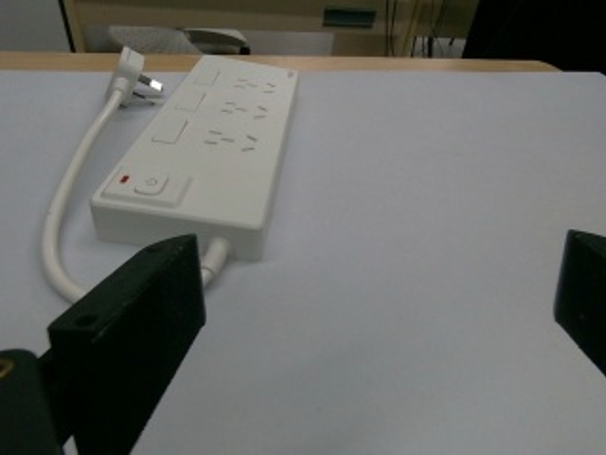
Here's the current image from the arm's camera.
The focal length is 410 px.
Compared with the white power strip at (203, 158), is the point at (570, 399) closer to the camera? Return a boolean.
true
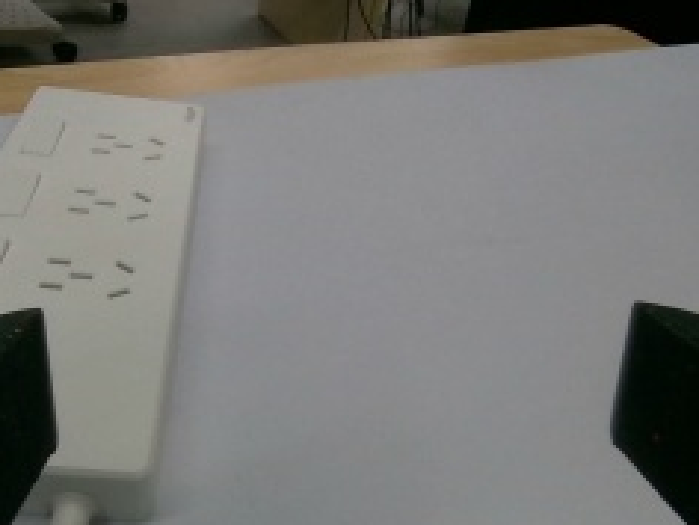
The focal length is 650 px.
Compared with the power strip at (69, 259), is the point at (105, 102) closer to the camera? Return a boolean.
false
